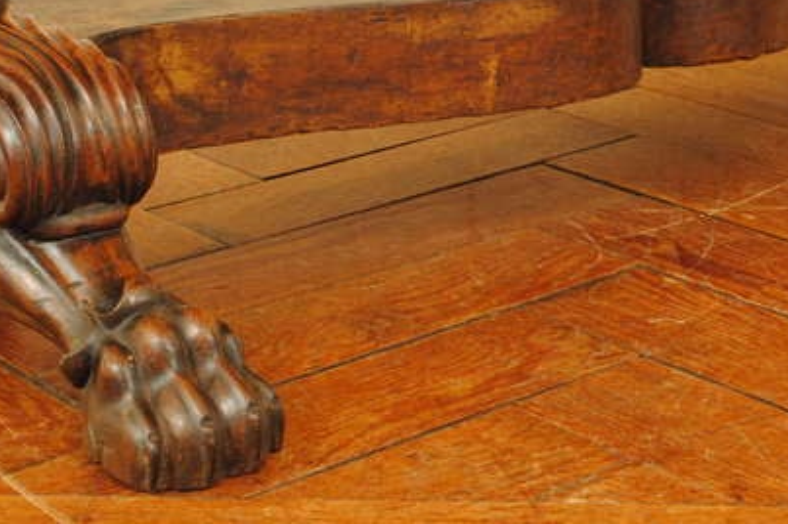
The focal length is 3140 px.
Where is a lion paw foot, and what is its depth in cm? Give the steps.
Position in the image: (176, 401)
Edges: (96, 347), (262, 460)
Size in the image = √((262 − 96)² + (460 − 347)²) = 201 px
Physical size ≈ 12.1 cm
Depth = focal length × physical size / size in the image = 3140 × 12.1 / 201 = 189.0 cm
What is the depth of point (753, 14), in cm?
236.8
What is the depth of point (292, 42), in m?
2.145
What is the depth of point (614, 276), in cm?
221.2
